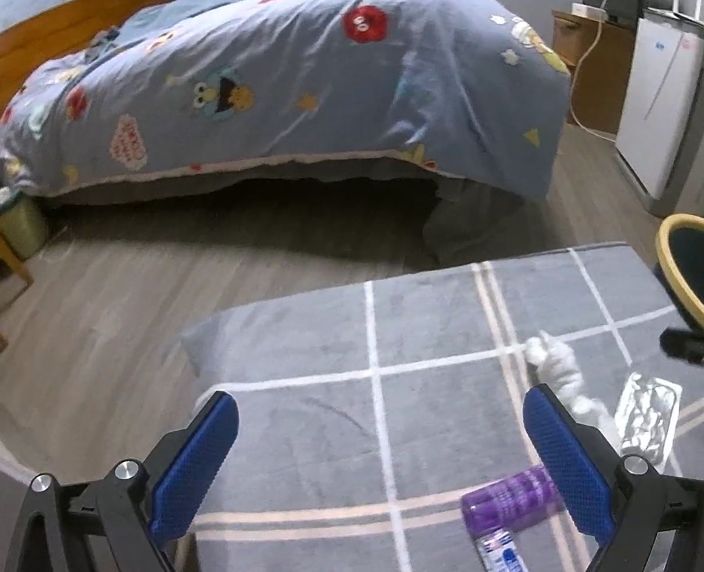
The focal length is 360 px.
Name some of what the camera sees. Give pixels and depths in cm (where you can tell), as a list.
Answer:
- small clear sachet (504,563)
- purple plastic bottle (510,499): 18.7 cm

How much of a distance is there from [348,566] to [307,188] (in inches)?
35.25

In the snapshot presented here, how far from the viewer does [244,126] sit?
64.3cm

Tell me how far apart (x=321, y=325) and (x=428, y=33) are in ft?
1.576

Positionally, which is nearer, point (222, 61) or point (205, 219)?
point (222, 61)

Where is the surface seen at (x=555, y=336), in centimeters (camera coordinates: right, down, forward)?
(19.4, 4.8, 29.9)

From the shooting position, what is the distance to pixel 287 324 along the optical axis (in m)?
0.346

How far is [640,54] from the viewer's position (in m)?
0.648

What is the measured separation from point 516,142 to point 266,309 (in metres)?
0.464

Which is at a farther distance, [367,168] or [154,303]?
[154,303]

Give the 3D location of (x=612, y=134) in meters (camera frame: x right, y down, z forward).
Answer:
(1.093, -0.662, 1.125)

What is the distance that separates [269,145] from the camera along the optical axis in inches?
25.73

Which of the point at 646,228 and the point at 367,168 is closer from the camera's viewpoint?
the point at 367,168

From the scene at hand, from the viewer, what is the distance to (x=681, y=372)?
236 mm

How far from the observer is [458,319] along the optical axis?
328mm

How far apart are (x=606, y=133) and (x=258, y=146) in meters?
1.400

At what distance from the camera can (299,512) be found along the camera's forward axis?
0.734 feet

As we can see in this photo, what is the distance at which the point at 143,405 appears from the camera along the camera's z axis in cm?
54.7
